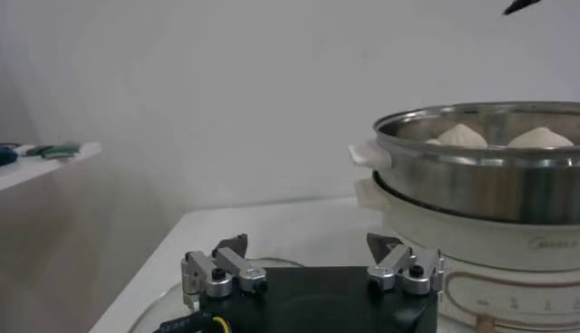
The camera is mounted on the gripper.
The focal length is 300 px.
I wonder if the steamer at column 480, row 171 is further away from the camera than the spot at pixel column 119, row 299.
No.
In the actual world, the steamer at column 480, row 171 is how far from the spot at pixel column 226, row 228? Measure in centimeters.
51.0 cm.
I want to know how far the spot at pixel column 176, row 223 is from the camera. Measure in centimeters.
78.3 cm.
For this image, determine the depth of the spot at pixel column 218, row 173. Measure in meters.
0.735 m.
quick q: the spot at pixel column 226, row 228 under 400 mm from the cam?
No.
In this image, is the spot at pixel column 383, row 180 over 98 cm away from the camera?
No.
